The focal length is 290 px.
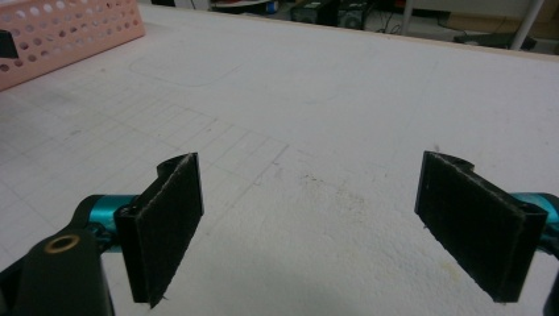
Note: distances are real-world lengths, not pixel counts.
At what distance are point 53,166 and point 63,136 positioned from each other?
45 millimetres

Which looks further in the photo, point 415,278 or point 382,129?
point 382,129

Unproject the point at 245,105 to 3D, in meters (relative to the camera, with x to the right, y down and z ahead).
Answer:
(-0.032, -0.050, 0.278)

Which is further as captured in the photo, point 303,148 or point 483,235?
point 303,148

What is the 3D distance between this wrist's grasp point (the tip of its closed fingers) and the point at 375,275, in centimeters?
7.5

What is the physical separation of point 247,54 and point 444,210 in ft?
1.114

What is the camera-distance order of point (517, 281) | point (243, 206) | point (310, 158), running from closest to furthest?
point (517, 281), point (243, 206), point (310, 158)

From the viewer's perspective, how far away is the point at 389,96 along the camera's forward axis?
274 millimetres

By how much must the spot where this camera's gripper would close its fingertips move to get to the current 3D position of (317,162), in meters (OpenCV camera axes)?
(0.019, -0.003, 0.100)

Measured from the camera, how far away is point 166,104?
0.951ft

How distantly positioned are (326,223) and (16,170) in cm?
24.7

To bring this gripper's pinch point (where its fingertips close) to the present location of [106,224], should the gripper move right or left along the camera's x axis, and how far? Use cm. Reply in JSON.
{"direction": "left", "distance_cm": 5.2}

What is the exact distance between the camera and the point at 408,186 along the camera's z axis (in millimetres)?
189

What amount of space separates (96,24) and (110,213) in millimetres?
439

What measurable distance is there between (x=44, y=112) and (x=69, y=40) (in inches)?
5.55

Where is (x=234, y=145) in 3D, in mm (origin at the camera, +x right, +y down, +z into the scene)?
(-37, -10, 233)

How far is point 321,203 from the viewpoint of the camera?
0.183 m

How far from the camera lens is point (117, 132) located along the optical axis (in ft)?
0.850

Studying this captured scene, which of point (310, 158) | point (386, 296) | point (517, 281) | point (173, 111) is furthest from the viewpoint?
point (173, 111)

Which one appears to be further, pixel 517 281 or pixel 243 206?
pixel 243 206

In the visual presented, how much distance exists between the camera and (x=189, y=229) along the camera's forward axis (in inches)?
3.56

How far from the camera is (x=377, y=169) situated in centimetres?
20.2

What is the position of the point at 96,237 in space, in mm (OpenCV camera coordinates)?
(-43, 19, 68)

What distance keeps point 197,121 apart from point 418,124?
0.193 m

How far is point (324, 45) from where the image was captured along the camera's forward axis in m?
0.383

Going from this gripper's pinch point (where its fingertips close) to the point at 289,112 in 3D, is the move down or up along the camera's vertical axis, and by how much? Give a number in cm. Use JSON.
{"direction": "up", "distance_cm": 4.8}

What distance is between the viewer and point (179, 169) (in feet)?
0.282
